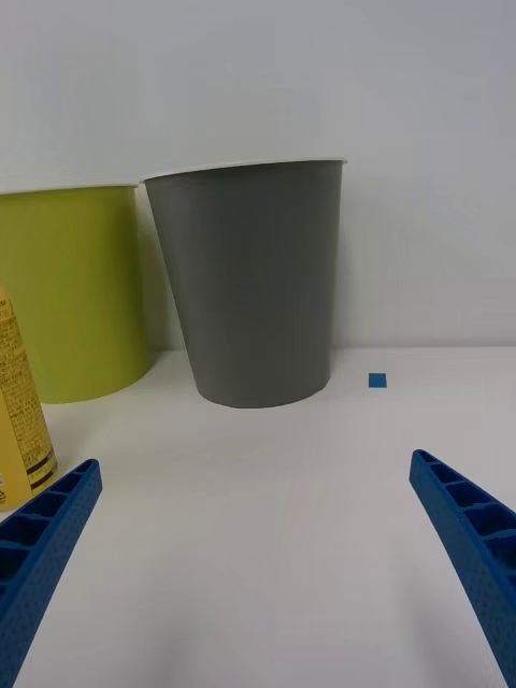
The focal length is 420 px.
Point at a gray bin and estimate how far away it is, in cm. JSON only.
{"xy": [252, 275], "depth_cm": 37.4}
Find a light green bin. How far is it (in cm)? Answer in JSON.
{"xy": [72, 277], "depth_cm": 43.5}
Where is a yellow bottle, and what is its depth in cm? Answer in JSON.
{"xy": [27, 459], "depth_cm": 31.1}
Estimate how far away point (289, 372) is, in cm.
42.0
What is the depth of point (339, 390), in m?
0.453
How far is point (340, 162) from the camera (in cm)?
38.3
